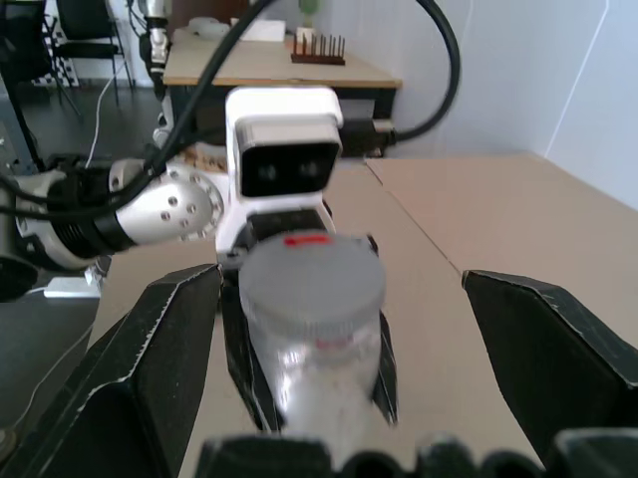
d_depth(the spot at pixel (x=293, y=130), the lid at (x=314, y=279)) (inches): 1.1
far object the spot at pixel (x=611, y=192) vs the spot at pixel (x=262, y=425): spot at pixel (x=611, y=192)
